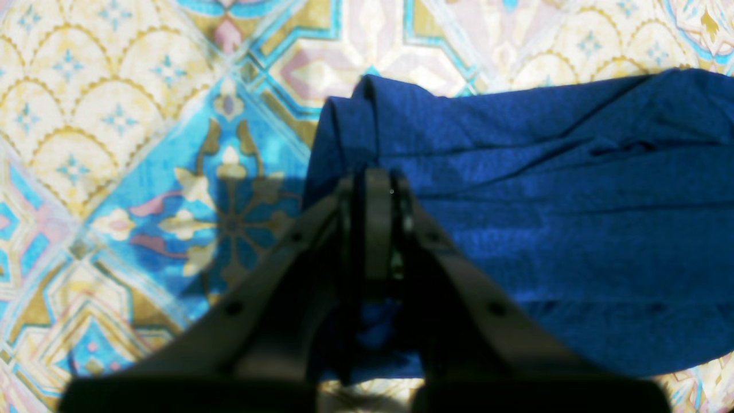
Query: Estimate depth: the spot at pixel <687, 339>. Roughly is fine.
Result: It's 16 cm away.
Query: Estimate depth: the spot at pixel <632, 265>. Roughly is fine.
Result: It's 15 cm away.
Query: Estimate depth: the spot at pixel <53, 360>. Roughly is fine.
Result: It's 14 cm away.
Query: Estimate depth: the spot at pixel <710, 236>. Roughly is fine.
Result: It's 15 cm away.
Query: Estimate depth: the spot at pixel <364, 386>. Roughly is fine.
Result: It's 16 cm away.
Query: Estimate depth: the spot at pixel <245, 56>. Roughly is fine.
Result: It's 13 cm away.
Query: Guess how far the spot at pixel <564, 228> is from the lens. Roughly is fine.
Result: Estimated at 14 cm.
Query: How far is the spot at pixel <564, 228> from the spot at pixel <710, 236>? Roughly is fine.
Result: Best guess: 8 cm.
